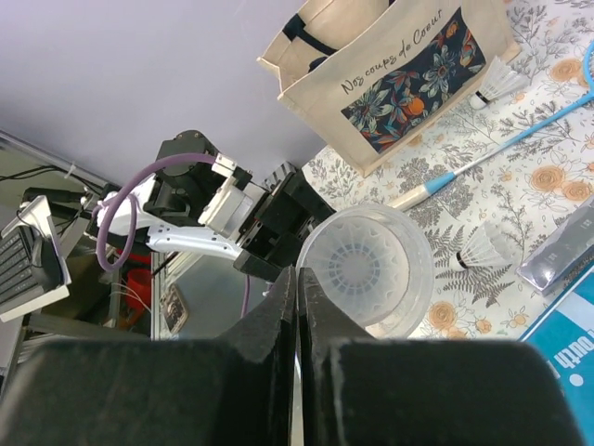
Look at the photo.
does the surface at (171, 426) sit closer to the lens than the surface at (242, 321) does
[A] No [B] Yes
B
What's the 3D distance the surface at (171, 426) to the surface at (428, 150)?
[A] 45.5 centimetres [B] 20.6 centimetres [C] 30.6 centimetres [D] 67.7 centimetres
D
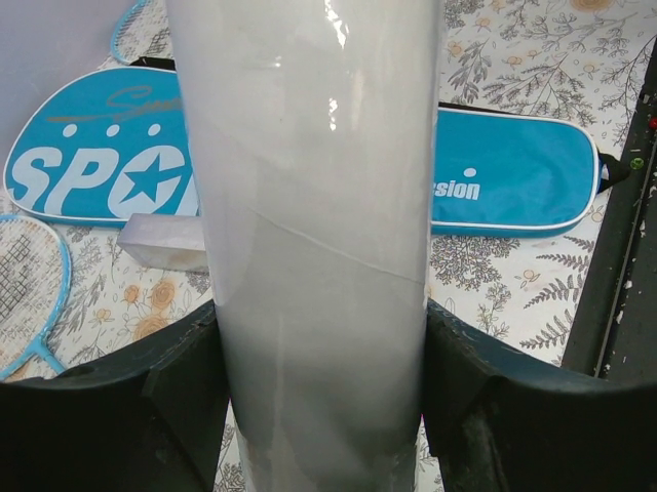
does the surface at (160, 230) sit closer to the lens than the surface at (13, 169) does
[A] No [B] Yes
B
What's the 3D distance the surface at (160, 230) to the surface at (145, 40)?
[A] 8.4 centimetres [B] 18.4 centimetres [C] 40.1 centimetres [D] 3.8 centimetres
C
